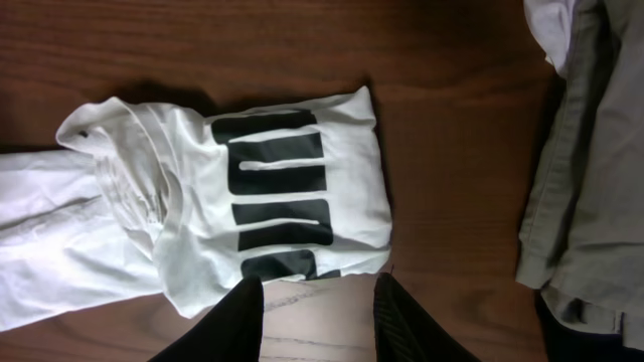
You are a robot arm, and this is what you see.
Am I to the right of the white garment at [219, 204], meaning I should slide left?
yes
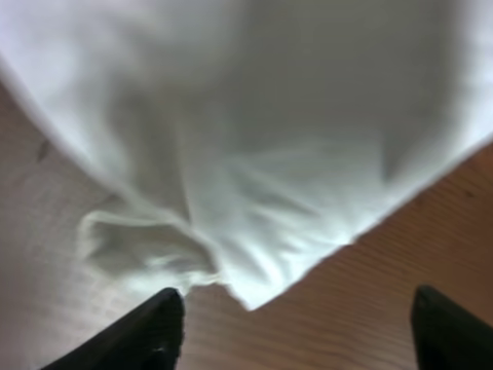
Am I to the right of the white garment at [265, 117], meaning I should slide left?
yes
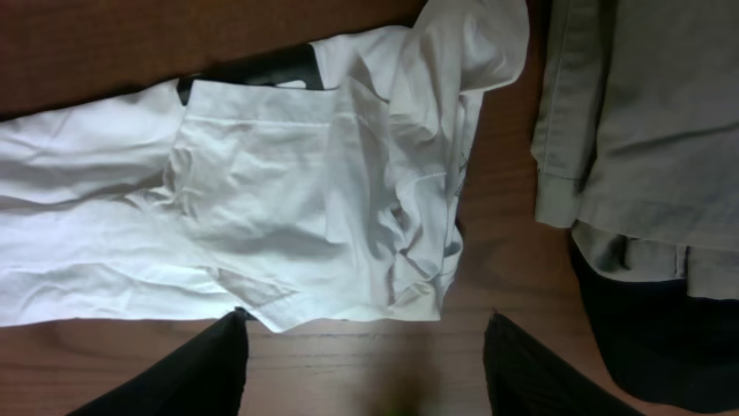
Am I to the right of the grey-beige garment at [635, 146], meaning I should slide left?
no
